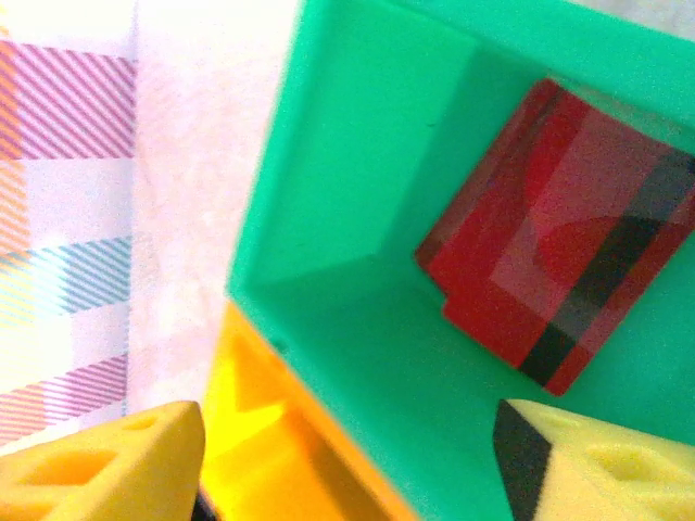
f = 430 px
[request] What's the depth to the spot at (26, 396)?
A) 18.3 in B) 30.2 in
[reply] A
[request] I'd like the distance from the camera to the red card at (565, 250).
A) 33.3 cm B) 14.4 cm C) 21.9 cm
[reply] B
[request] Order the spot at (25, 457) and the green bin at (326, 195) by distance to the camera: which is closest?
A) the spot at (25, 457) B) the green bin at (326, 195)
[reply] A
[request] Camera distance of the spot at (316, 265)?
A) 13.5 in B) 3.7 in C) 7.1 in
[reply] C
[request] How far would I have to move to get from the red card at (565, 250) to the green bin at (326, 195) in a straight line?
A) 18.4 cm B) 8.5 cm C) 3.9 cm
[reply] B
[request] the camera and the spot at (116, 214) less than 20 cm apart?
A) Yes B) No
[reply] B
